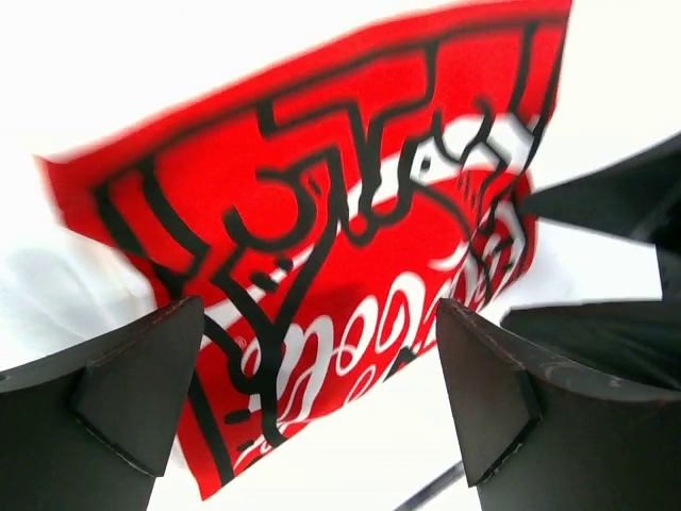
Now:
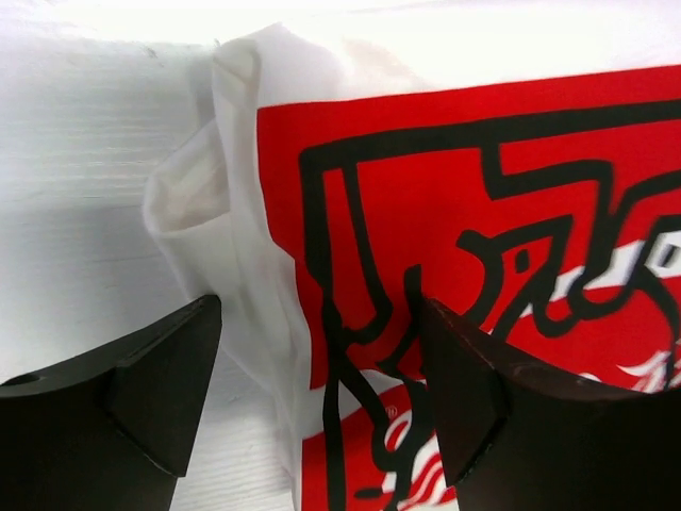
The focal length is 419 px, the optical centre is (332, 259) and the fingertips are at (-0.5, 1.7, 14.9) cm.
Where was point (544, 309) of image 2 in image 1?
[348, 223]
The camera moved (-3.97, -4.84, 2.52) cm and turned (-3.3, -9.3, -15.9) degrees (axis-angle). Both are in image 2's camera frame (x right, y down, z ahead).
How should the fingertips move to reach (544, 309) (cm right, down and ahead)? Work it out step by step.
Match in image 1: (348, 223)
Lens distortion: small
Corrected for the turn = (348, 223) rotated by (3.3, 9.3, 15.9) degrees = (430, 213)
Parallax in x = 430 - 544 = -114 px
Pixels from centre = 430 - 332 = 98 px
Depth = (focal length * move right - pixels from centre * move ahead) / parallax = (419 * (-3.97) - 98 * 2.52) / (-114) = (-1663.43 - 246.96) / (-114) = -1910.39 / (-114) = 16.8 cm
Right of the camera = (x - centre x) * depth / focal length = (544 - 332) * 16.8 / 419 = 8.5 cm
Down from the camera = (y - centre y) * depth / focal length = (309 - 259) * 16.8 / 419 = 2.0 cm
Offset = (right, down, depth) - fingertips = (8.5, 2.0, 16.8) - (-0.5, 1.7, 14.9) = (9.0, 0.3, 1.9) cm
If I closed now, would that point be between the fingertips? no
